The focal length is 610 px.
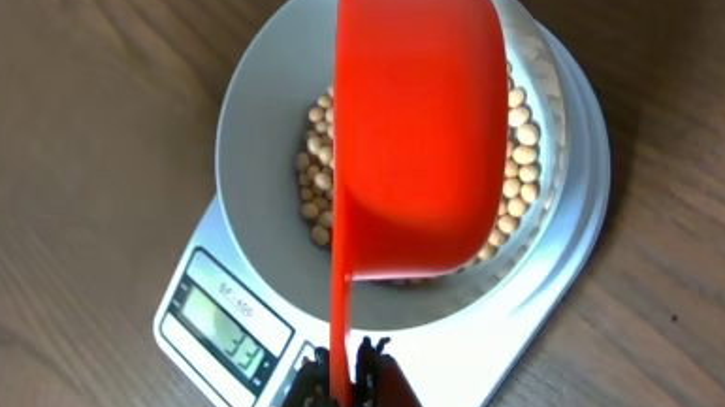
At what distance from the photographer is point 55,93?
1.235 feet

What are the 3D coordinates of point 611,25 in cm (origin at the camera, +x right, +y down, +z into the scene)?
(9.8, -7.1, 24.5)

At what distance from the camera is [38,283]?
1.217 feet

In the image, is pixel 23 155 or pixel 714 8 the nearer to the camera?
pixel 714 8

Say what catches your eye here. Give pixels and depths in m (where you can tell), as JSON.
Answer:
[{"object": "bowl", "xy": [268, 136], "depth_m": 0.230}, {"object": "scoop", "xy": [417, 119]}]

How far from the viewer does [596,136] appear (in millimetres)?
223

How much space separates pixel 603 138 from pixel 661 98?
3.1 cm

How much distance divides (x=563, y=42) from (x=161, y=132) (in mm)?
215

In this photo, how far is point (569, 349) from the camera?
0.799 ft

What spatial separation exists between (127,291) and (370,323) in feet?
0.658

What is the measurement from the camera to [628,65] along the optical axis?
241 mm

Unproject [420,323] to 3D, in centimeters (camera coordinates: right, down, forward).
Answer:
(1.7, 3.5, 18.4)

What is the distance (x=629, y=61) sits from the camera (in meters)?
0.241

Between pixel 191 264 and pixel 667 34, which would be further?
pixel 191 264

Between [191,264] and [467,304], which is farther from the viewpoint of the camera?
[191,264]

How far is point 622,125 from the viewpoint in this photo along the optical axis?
241mm

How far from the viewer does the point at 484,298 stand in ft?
0.572

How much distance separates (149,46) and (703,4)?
27.6cm
